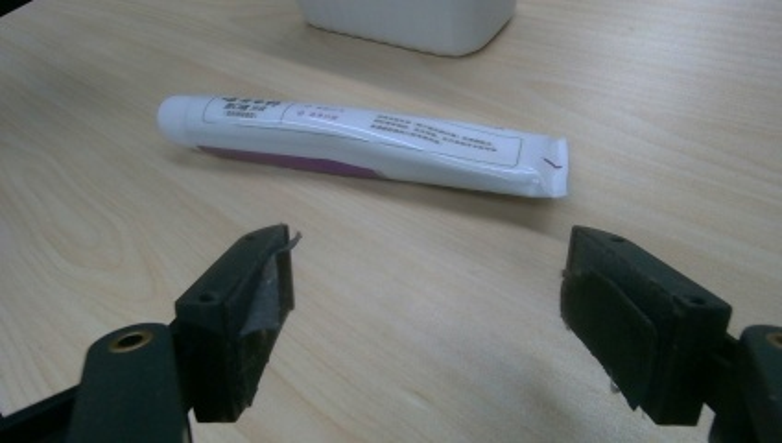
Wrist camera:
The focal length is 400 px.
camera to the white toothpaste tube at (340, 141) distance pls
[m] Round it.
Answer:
approx. 0.17 m
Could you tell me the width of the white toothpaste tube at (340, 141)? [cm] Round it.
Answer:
approx. 3 cm
